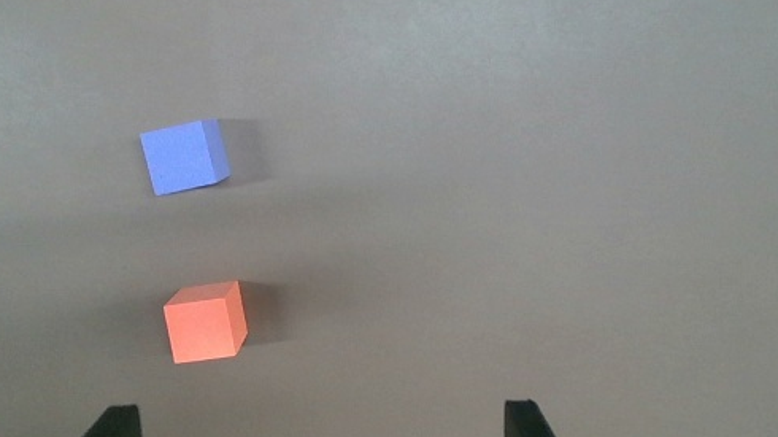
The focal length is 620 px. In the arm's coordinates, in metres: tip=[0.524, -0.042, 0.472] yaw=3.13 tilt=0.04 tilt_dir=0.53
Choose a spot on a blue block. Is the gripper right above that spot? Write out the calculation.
Blue block: pixel (186, 154)
Going straight down, the gripper lands at: (365, 182)
Error right in the picture: about -0.163 m
Error up in the picture: about 0.037 m
Picture right, in the arm's axes = (cos(yaw), sin(yaw)) = (cos(3.13), sin(3.13)) = (-1.000, 0.012)
Picture up, in the arm's axes = (-sin(yaw), cos(yaw)) = (-0.012, -1.000)
Move = error right * picture right + error up * picture up = -0.163 * (-1.000, 0.012) + 0.037 * (-0.012, -1.000) = (0.163, -0.039) m
New position = tip + move = (0.524, -0.042) + (0.163, -0.039) = (0.687, -0.081) m
Distance to move = sqrt(0.163^2 + (-0.039)^2) = 0.168 m
Lined up (within 0.02 m)? 0.168 >= 0.02, so no
